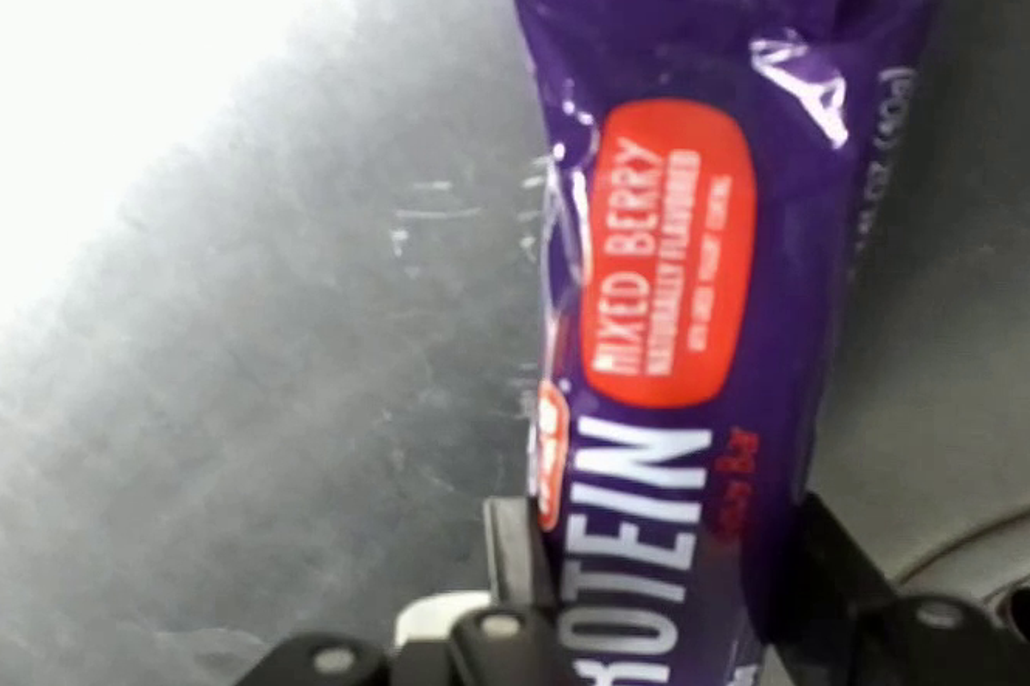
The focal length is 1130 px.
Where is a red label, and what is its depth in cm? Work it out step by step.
Pixel: (668, 254)
Opposite edges: (659, 408), (679, 99)
Apparent size = √((679 - 659)² + (408 - 99)²) = 310 px
Actual size ≈ 3.5 cm
Depth = focal length × actual size / apparent size = 1130 × 3.5 / 310 = 12.8 cm
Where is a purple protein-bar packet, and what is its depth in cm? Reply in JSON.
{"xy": [724, 14], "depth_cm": 11.4}
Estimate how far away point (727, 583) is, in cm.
14.5
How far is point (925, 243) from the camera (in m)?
0.158
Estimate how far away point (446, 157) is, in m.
0.168
